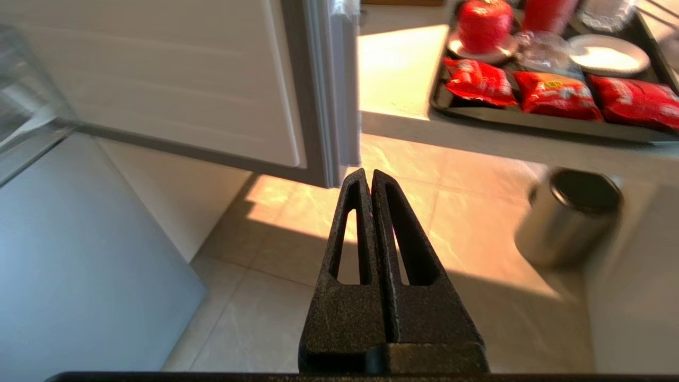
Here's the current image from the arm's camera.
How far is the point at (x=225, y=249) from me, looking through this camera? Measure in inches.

Roughly 54.9 inches

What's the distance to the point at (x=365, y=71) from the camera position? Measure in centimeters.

Roughly 56.0 centimeters

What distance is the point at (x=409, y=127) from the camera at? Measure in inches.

Roughly 18.6 inches

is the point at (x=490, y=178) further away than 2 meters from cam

No

